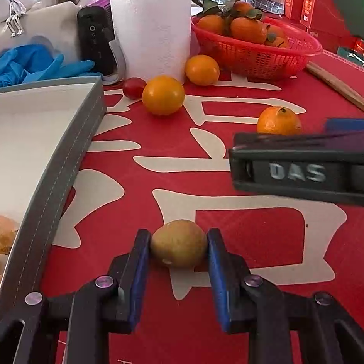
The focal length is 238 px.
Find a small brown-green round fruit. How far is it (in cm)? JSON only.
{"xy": [179, 243], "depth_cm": 10.5}
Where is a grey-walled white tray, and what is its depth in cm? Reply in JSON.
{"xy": [75, 149], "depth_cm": 15.4}
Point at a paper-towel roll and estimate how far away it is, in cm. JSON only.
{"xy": [150, 32], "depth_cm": 18.4}
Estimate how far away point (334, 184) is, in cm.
7.3
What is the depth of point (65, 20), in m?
0.195
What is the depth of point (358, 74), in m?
0.299
